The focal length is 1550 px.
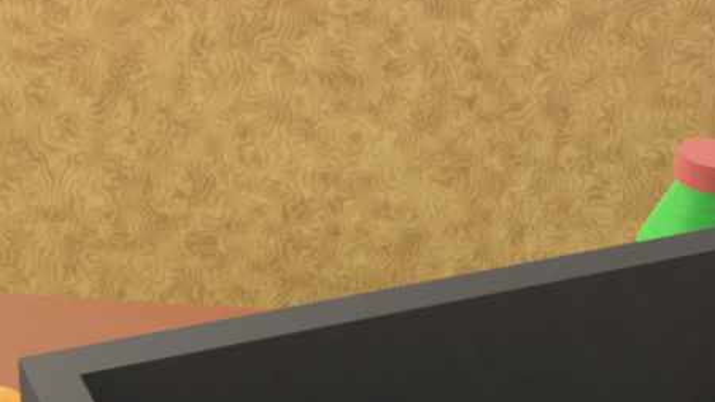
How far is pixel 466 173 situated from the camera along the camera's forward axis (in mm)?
1036

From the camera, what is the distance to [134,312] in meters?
0.84

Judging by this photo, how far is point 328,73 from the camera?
3.291 feet

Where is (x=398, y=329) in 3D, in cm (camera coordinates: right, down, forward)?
(1.2, 3.7, 44.7)

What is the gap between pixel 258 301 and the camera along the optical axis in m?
1.08

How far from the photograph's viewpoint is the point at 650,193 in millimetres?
1041

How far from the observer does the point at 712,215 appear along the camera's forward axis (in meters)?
0.69

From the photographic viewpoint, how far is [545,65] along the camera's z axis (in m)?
1.00

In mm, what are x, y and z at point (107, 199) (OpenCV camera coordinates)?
(-168, -1, 1048)

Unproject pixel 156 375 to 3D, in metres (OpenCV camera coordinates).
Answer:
(-0.054, 0.047, 0.417)

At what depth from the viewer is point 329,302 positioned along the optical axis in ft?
1.46

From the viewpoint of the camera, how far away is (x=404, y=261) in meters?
1.07
